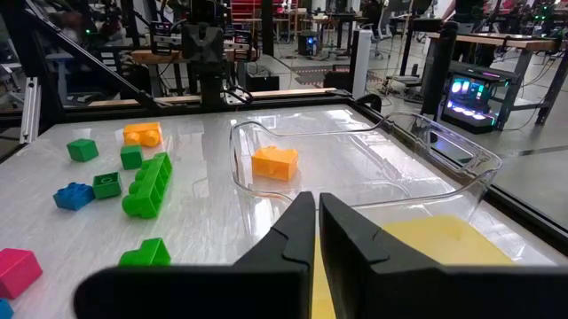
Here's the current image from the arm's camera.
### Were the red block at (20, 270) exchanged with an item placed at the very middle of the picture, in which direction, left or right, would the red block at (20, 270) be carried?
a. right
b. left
a.

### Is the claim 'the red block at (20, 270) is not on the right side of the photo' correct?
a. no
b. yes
b.

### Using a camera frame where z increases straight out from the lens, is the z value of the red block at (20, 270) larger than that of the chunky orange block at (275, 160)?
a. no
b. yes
a.

